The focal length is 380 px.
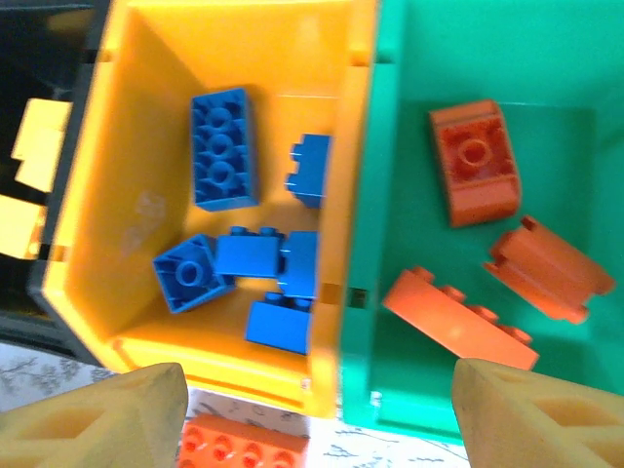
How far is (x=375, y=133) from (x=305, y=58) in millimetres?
76

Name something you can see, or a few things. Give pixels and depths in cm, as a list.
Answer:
- black bin (39,40): 20.8 cm

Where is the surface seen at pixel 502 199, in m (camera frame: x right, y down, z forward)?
(0.088, -0.016, 0.177)

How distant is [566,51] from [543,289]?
0.325 ft

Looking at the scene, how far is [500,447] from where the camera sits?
0.236 feet

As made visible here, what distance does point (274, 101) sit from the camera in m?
0.23

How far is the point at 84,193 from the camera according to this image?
0.16 metres

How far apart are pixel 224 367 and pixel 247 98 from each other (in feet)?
0.47

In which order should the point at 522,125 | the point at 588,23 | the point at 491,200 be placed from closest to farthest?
the point at 588,23, the point at 491,200, the point at 522,125

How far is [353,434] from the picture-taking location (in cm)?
19.6

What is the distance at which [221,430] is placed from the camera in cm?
19.4

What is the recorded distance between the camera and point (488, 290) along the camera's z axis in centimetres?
19.1

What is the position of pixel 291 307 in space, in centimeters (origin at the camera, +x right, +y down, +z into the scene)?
(-1.1, 3.5, 18.2)

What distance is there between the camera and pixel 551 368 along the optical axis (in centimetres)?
18.0

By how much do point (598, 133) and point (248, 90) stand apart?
18.9cm

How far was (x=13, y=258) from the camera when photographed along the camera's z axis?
0.818 feet

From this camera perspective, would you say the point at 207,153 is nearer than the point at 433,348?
No

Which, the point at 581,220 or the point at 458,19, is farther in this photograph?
the point at 581,220
